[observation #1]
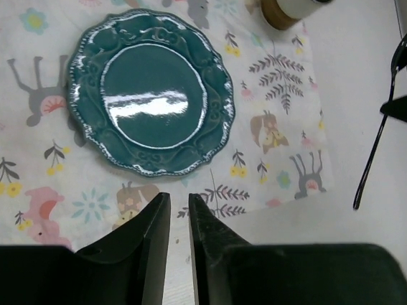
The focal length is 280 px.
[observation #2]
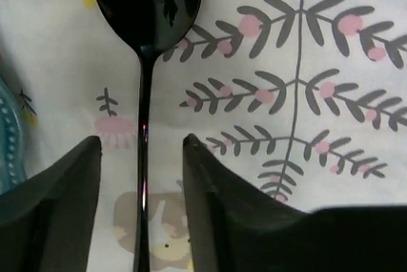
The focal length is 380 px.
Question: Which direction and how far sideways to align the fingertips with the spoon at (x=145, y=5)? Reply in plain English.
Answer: It comes to 2 millimeters right.

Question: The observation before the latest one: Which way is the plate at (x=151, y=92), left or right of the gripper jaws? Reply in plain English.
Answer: My answer: left.

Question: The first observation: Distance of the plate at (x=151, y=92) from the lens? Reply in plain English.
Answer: Roughly 340 millimeters.

